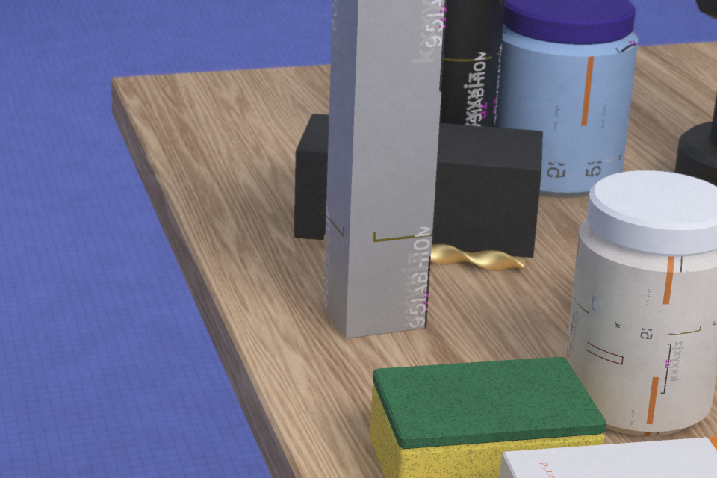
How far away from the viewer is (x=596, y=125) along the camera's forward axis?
2.913ft

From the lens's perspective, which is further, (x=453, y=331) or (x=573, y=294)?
(x=453, y=331)

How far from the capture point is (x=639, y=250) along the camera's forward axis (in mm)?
630

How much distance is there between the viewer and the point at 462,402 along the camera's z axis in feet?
2.032

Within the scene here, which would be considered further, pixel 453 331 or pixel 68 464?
pixel 68 464

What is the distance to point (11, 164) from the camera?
2.729 metres

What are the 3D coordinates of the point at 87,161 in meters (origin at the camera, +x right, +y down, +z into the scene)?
(-0.492, -0.141, 2.755)

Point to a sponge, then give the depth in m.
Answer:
[477,415], 0.611 m

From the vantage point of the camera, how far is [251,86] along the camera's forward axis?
1074 mm

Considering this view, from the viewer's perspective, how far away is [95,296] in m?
2.273

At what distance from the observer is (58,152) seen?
279.0cm

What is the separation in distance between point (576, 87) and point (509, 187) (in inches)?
3.75

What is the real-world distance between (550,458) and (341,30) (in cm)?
22.8

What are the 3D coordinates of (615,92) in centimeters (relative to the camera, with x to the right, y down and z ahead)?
(15.0, -8.6, 88.6)

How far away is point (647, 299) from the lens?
24.97 inches

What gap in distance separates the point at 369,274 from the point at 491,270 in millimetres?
110

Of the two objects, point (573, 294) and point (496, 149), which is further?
point (496, 149)

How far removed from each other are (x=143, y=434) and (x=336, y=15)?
130.6 centimetres
